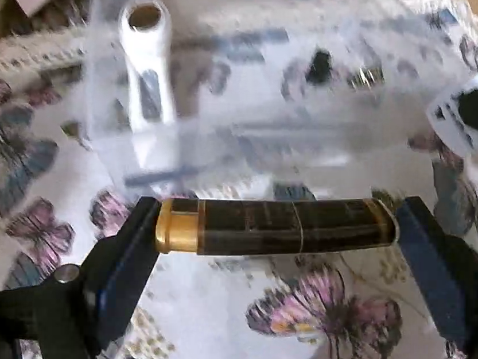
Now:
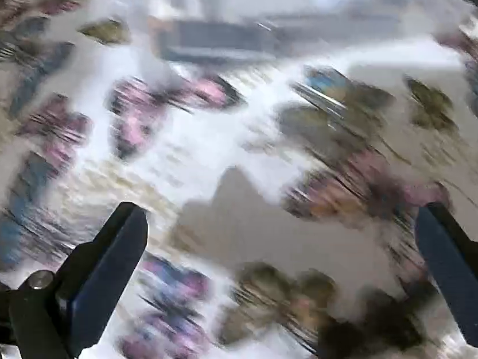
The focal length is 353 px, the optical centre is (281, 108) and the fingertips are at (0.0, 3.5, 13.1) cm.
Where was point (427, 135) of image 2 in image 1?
[386, 251]
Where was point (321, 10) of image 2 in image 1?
[293, 118]
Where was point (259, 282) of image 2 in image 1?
out of view
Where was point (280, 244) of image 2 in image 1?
[242, 355]
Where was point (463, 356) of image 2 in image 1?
out of view
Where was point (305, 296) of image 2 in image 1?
out of view
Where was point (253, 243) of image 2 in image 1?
[220, 353]
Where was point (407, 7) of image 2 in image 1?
[382, 108]
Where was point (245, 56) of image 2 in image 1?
[216, 169]
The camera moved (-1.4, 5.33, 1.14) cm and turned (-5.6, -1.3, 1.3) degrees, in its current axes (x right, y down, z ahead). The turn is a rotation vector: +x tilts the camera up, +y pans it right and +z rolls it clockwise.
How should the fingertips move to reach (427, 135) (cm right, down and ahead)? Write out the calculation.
In image 1: (386, 251)
Lens distortion: too large to triangulate
Estimated depth ≈ 20.4 cm
Right of the camera ≈ 9.0 cm
Down from the camera ≈ 1.7 cm
From the fingertips = (right, down, depth) - fingertips = (9.0, 1.7, 20.4) - (0.0, 3.5, 13.1) = (9.0, -1.8, 7.3) cm
Between the fingers? no
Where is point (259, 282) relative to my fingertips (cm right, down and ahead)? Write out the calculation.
In image 1: out of view, so can't triangulate
Estimated depth ≈ 14.4 cm
Right of the camera ≈ -1.0 cm
Down from the camera ≈ 7.7 cm
From the fingertips = (right, down, depth) - fingertips = (-1.0, 7.7, 14.4) - (0.0, 3.5, 13.1) = (-1.0, 4.2, 1.3) cm
Between the fingers? no
